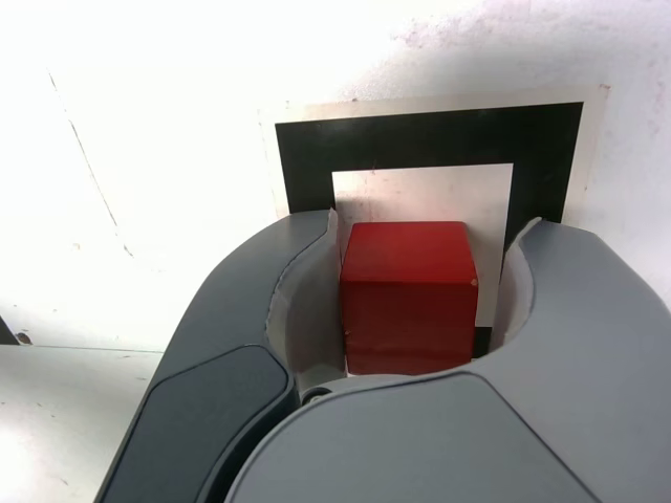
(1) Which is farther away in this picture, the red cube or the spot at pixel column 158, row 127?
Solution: spot at pixel column 158, row 127
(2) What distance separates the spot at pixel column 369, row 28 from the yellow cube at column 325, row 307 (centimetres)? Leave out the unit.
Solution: yellow cube not visible
